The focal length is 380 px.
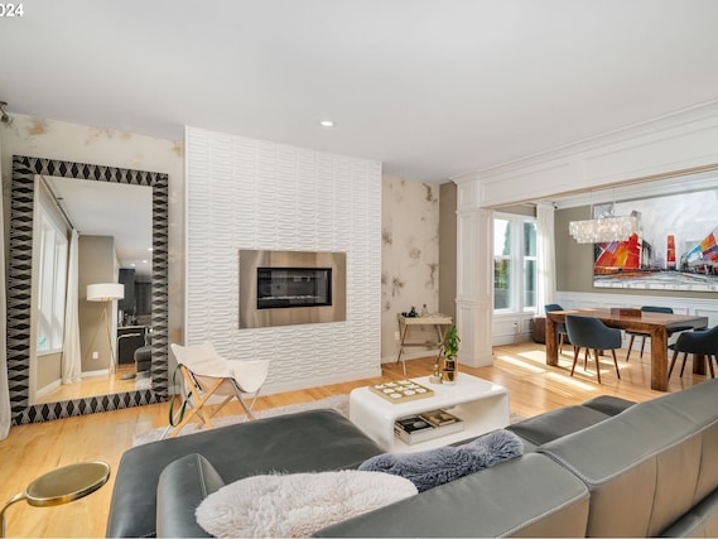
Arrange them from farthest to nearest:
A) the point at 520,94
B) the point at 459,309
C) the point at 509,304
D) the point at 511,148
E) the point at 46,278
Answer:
the point at 509,304
the point at 459,309
the point at 511,148
the point at 46,278
the point at 520,94

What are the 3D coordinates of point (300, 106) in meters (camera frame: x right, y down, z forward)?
(-0.45, -1.27, 2.96)

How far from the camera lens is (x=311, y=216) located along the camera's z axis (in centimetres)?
403

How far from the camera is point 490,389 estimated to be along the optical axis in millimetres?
2640

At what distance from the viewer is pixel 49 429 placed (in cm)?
298

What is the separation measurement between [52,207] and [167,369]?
168 cm

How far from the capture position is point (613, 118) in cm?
302

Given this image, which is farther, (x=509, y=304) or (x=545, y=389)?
(x=509, y=304)

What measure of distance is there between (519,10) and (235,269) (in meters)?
2.97

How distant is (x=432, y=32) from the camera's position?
2.01 meters

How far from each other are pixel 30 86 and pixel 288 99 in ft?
5.76

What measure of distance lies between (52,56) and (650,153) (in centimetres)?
435

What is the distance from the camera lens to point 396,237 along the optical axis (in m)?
5.19

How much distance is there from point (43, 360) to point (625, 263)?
743cm

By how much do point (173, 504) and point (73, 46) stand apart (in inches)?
100

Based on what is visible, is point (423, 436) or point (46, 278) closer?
point (423, 436)

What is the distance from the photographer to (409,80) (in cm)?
251

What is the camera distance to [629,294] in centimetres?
591

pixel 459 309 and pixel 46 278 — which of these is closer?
pixel 46 278

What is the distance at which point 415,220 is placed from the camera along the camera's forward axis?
5357 mm

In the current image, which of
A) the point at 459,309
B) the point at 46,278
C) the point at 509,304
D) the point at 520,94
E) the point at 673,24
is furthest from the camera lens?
the point at 509,304

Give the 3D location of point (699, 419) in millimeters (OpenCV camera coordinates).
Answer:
(1012, 446, 1093)

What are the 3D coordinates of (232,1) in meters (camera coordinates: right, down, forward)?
(-0.60, -1.27, 1.82)
